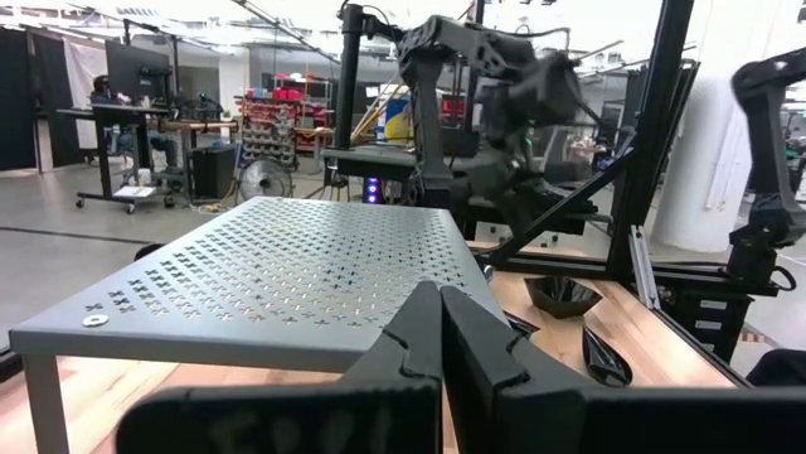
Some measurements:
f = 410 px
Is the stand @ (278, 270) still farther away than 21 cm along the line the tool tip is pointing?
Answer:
No
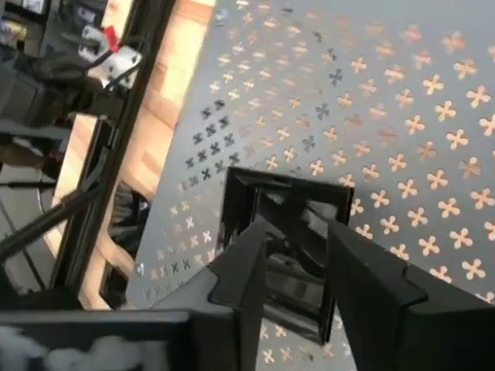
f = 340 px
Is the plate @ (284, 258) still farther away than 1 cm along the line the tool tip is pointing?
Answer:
Yes
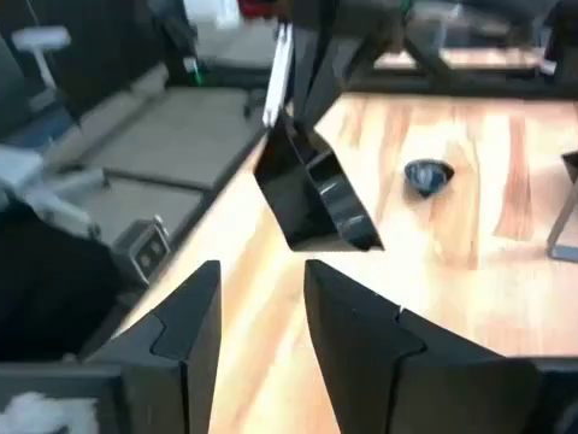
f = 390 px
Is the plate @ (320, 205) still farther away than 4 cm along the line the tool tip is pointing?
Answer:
Yes
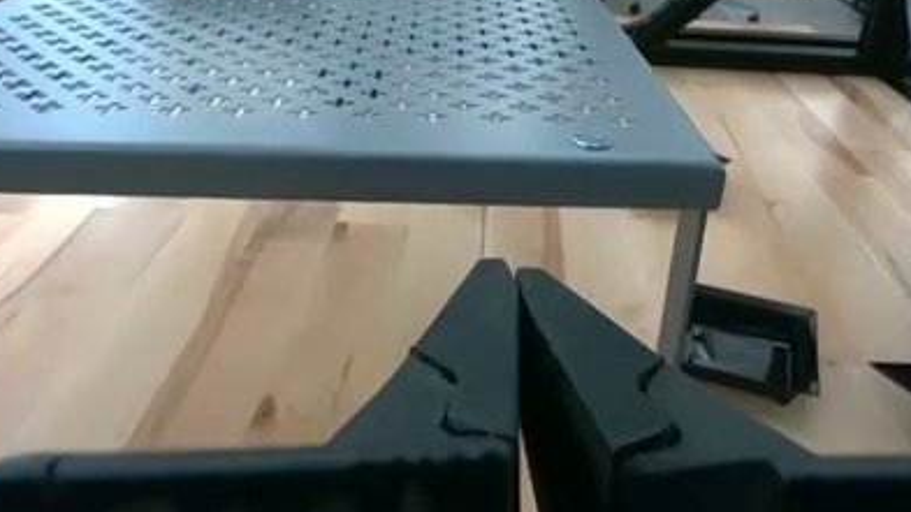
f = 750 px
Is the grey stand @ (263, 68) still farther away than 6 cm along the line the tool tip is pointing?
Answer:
Yes
